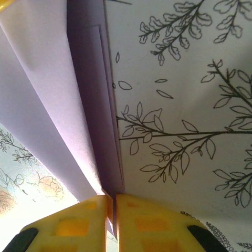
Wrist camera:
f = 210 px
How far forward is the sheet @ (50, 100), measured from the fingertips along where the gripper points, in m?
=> Approximately 0.016m.
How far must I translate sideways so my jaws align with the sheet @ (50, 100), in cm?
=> 2.7cm to the left.
